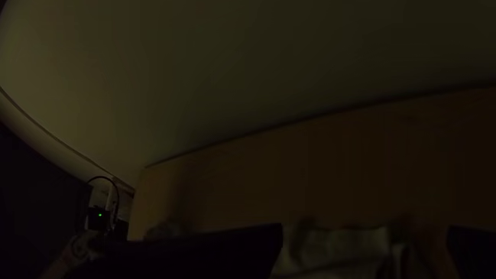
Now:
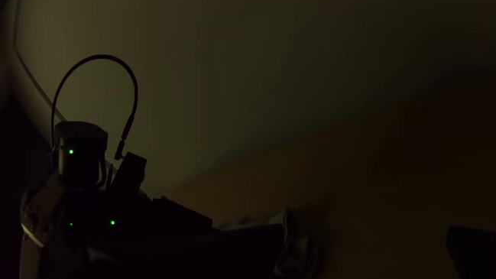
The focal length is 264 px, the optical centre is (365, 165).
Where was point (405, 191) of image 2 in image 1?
[382, 220]
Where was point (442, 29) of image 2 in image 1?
[442, 30]
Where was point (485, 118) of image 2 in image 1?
[475, 143]
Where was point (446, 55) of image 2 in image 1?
[440, 57]
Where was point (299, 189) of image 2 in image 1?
[268, 196]
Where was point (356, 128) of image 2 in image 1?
[329, 128]
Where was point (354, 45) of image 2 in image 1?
[333, 39]
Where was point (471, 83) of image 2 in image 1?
[463, 91]
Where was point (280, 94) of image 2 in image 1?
[244, 86]
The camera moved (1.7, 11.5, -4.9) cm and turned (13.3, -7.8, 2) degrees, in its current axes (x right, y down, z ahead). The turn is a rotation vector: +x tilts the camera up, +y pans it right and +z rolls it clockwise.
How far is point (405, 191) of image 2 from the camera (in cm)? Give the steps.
Match in image 1: (382, 220)
Lens distortion: small
Without the rotation = (382, 220) rotated by (-13.3, 7.8, -2) degrees = (425, 289)
Shift in y = 289 - 191 = 98 px
Pixels from centre = 289 - 165 = 124 px
Depth = (focal length * move down - pixels from centre * move ahead) / shift = (264 * 11.5 - 124 * (-4.9)) / 98 = (3036 - (-607.6)) / 98 = 3643.6 / 98 = 37.2 cm
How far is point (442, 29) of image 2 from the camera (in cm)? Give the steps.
Match in image 1: (442, 30)
Lens distortion: too large to triangulate
Depth by eye ≈ 39.2 cm
